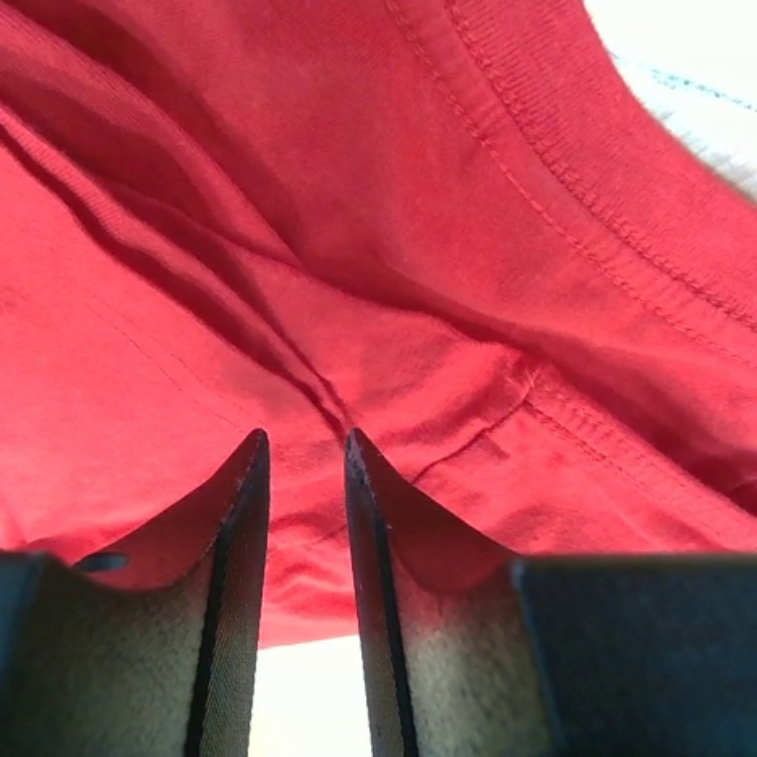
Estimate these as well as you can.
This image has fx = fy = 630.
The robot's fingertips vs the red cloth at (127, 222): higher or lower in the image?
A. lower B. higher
A

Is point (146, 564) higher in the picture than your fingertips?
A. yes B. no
B

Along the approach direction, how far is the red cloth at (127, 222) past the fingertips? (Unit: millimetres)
16 millimetres.

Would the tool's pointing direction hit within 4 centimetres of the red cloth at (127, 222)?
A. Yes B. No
B

